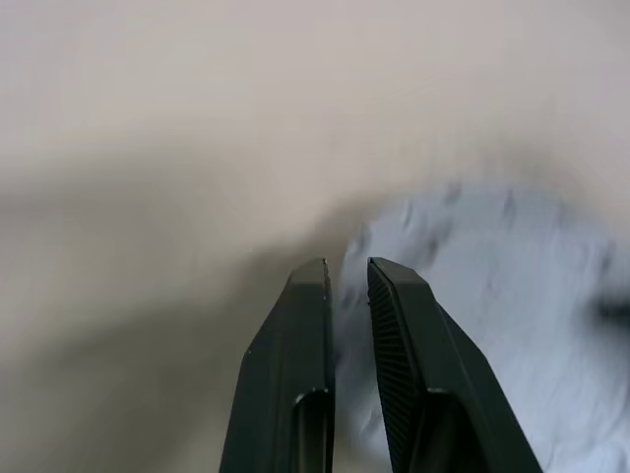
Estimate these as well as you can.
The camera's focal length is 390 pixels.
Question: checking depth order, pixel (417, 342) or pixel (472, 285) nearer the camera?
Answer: pixel (417, 342)

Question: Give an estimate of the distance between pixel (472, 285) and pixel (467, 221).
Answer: 19 millimetres

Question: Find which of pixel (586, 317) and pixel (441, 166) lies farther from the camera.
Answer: pixel (441, 166)

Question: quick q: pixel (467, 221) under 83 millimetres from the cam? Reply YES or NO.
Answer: NO

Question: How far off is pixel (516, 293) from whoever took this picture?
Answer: 106 millimetres

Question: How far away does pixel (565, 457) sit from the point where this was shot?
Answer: 100 millimetres

